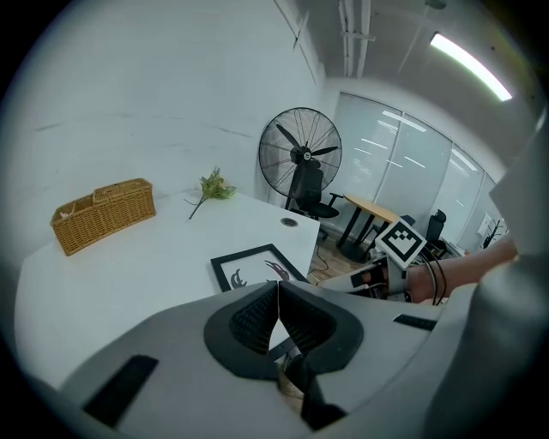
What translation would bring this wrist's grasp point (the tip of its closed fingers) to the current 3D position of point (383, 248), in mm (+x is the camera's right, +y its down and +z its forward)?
(153, -9, 49)

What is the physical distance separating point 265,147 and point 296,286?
40.22 inches

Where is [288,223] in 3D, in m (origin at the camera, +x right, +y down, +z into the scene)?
(0.045, 0.018, 0.472)

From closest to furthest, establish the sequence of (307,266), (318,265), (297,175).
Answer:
1. (307,266)
2. (297,175)
3. (318,265)

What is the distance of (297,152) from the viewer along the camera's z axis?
1.006 m

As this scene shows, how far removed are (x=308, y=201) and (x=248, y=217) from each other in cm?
158.3

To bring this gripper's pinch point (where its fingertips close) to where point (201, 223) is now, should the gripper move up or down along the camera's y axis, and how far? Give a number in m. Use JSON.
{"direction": "up", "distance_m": 0.039}

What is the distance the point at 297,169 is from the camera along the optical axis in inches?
43.00

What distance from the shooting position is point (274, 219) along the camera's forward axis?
1.575 feet

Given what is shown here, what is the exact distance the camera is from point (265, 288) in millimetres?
90

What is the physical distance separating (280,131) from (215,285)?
41.30 inches

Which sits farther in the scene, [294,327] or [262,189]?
[262,189]

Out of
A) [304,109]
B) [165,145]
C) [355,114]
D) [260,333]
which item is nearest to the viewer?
[260,333]

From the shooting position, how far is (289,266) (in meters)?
0.269

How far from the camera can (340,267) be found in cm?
147.6

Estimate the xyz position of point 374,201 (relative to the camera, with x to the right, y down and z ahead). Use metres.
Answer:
(1.668, -0.284, 1.886)

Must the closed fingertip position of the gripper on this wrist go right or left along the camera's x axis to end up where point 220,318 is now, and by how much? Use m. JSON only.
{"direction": "left", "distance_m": 0.036}

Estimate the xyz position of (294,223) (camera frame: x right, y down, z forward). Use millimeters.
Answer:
(69, 18, 482)

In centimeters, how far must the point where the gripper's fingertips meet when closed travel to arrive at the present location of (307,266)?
20.6

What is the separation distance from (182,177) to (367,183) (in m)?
2.402

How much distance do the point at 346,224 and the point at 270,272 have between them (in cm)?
234.3

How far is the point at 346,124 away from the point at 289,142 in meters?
1.575

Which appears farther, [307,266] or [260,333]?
[307,266]

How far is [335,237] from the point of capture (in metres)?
2.121

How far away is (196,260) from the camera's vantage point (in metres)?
0.238

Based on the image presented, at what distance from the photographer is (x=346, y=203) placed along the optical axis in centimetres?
208.8
